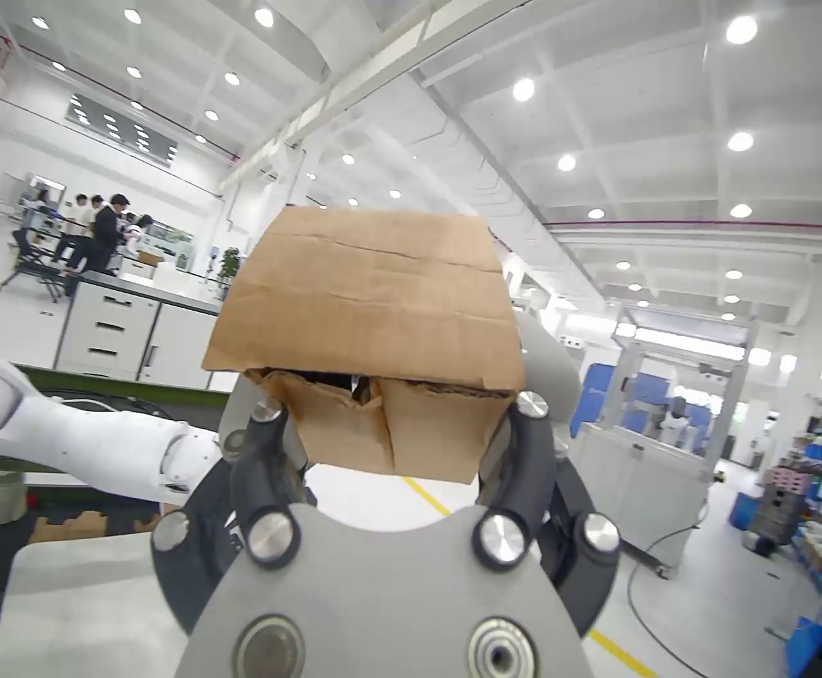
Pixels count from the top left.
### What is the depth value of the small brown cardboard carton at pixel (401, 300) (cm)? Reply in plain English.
The distance from the camera to the small brown cardboard carton at pixel (401, 300) is 8.7cm.

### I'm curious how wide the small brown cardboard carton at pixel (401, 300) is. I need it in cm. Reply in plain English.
The small brown cardboard carton at pixel (401, 300) is approximately 8.1cm in width.

